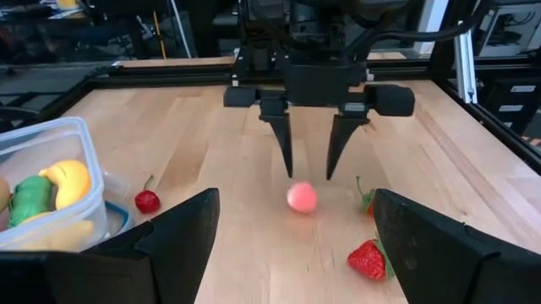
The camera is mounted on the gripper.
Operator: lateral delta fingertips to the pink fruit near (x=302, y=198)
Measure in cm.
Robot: right: 2.0cm
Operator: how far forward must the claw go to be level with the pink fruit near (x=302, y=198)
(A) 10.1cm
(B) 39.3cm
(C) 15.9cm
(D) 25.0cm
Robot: (C)
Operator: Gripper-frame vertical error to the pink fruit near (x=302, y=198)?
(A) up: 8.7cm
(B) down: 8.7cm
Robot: (B)
